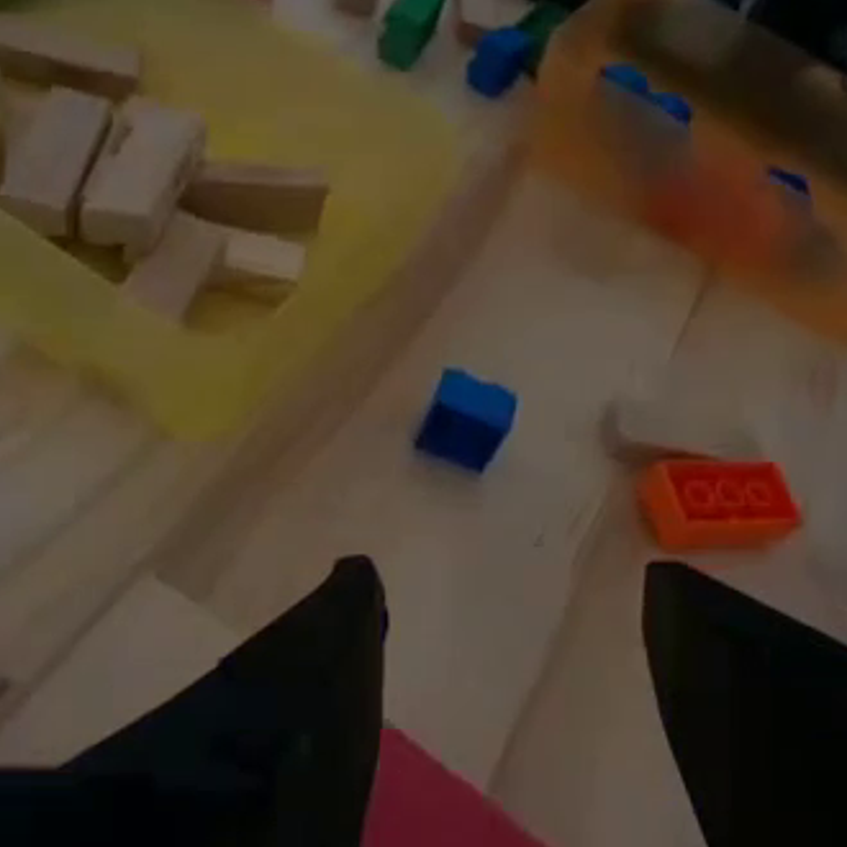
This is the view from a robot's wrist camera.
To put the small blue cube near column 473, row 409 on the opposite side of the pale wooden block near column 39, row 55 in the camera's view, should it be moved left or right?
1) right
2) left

2)

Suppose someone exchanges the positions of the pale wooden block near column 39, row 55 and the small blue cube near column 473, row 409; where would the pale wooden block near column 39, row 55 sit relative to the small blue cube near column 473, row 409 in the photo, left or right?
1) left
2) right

2)

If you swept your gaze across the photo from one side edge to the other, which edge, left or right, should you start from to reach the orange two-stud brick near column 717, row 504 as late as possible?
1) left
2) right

1)

